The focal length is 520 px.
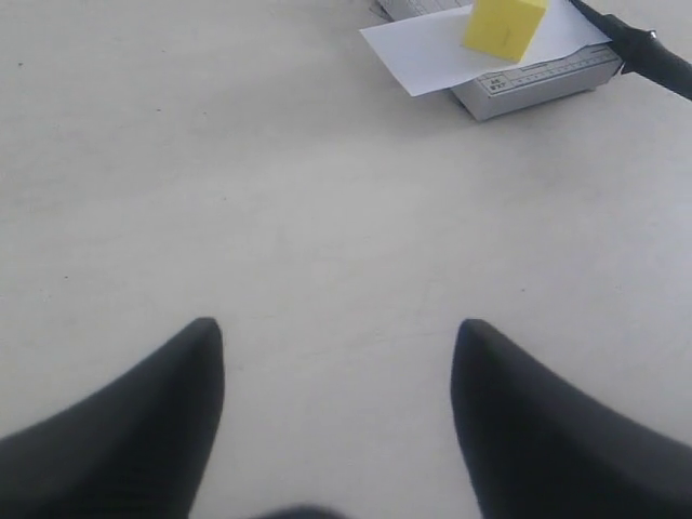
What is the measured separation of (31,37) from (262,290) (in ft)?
1.131

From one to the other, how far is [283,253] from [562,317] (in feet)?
0.733

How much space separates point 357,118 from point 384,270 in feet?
0.546

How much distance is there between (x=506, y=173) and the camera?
0.486 m

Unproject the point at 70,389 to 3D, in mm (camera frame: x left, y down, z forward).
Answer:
(168, 97, 331)

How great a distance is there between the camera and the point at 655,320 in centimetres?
42.0

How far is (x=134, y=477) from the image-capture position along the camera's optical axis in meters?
0.072

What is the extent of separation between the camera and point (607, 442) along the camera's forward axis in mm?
68

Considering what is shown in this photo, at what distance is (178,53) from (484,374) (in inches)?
19.60

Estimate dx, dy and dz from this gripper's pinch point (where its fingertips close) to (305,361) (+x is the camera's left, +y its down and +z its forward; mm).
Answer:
(23, 59, 240)

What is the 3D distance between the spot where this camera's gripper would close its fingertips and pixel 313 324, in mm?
258

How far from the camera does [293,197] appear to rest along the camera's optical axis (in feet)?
1.434

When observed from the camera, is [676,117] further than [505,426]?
Yes

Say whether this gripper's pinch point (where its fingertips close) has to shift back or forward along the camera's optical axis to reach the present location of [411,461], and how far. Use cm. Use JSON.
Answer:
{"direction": "forward", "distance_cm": 21.4}

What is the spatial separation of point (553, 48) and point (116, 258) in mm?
464

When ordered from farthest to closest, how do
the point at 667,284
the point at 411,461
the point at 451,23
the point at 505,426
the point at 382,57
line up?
1. the point at 451,23
2. the point at 382,57
3. the point at 667,284
4. the point at 411,461
5. the point at 505,426

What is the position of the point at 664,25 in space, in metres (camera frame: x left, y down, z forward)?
(-0.410, -0.265, 0.660)

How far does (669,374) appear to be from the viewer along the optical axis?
0.395 m

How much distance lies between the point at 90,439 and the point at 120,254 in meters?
0.346

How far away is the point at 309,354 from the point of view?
0.365m

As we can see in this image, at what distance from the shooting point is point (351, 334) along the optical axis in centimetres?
37.6

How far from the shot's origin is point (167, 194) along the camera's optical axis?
1.383ft

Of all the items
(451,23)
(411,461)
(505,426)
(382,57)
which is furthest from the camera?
(451,23)

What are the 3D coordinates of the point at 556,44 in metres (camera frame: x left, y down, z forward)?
(-0.225, -0.197, 0.543)

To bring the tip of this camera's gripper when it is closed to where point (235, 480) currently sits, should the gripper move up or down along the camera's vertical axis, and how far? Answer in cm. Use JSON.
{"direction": "down", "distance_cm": 11.9}

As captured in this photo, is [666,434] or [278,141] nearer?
[666,434]

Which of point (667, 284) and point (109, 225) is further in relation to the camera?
point (667, 284)
